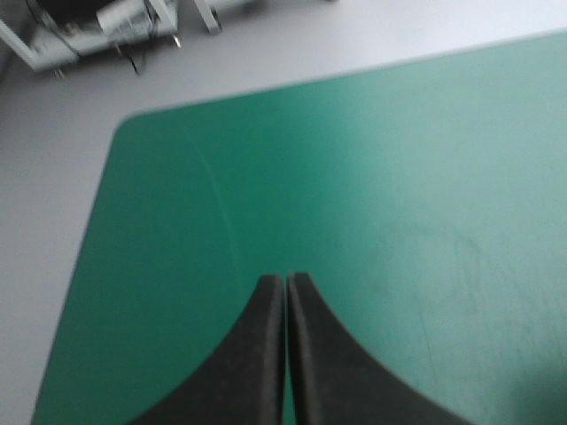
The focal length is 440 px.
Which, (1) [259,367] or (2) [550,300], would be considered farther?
(2) [550,300]

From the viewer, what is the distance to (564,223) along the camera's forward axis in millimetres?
371

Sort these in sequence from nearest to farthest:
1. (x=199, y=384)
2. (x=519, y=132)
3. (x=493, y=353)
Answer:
(x=199, y=384), (x=493, y=353), (x=519, y=132)

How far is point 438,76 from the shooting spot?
49.7 centimetres

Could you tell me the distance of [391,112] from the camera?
48.7 cm

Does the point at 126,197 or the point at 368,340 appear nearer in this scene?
the point at 368,340

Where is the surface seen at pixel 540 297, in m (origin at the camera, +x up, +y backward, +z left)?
(-0.083, -0.346, -0.204)

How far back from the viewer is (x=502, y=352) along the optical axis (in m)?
0.333

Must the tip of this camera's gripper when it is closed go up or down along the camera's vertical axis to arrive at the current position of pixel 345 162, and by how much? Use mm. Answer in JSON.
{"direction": "up", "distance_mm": 62}

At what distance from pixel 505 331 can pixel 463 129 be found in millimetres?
203

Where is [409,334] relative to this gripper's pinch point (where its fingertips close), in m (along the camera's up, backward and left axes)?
(-0.085, -0.237, -0.103)

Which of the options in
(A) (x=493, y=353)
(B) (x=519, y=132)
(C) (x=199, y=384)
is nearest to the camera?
(C) (x=199, y=384)

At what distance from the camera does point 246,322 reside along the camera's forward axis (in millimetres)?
90

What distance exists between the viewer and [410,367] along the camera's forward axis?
1.130 feet

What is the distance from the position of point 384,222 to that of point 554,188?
5.83 inches

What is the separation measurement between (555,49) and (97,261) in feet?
1.789

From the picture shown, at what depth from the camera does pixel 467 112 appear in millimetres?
460

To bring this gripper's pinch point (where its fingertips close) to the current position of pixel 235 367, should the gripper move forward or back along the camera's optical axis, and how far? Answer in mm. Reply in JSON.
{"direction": "back", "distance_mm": 46}

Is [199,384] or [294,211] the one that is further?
[294,211]

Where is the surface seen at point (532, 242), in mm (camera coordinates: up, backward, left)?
(-43, -370, -211)

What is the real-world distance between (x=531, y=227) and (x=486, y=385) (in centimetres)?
13.8

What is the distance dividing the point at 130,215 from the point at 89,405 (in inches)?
7.75

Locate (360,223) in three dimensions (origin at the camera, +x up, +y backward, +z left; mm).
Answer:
(-32, -421, -77)

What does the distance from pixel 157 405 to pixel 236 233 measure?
391 millimetres

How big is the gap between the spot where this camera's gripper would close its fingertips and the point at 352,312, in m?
0.275

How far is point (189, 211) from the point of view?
1.592ft

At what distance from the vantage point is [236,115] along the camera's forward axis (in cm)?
55.1
